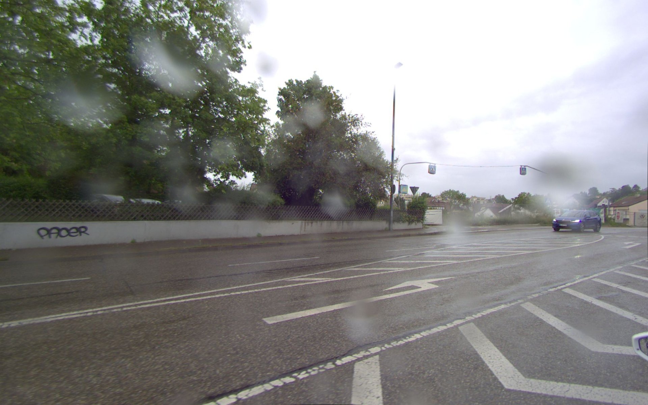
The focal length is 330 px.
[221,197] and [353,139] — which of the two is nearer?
[221,197]

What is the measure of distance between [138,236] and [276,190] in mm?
10447

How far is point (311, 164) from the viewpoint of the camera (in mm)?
20955

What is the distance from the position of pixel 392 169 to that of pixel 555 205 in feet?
119

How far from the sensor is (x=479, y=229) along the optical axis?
73.8 feet

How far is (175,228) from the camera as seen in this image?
545 inches

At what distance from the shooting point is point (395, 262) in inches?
363

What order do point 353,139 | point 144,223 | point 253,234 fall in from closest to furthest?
1. point 144,223
2. point 253,234
3. point 353,139

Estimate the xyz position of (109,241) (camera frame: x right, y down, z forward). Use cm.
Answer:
(-810, 131, 1241)

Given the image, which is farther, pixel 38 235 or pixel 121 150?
pixel 121 150

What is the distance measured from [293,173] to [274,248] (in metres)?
10.7

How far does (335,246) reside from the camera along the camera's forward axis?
40.9 ft

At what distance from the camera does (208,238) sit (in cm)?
1402

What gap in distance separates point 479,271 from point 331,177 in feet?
39.2

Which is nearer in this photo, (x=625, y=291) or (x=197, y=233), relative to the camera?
(x=625, y=291)

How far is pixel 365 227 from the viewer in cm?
2043

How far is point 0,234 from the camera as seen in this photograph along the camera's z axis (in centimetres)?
1068

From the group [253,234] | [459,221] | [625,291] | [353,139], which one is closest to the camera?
[625,291]

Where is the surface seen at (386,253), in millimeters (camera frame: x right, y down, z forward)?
(2003, 1554, 11126)

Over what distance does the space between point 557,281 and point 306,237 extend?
31.9 ft

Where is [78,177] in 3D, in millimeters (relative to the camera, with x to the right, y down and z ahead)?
(-10188, -1104, 13668)

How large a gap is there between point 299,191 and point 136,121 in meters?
11.5

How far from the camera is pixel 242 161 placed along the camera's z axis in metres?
15.5
